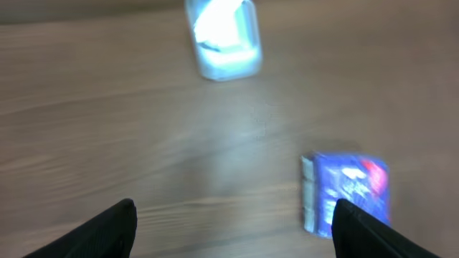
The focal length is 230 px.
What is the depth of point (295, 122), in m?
0.444
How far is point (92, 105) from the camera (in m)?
0.421
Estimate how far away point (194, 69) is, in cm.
44.7
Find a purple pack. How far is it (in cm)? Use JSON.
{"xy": [345, 175], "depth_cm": 37.4}
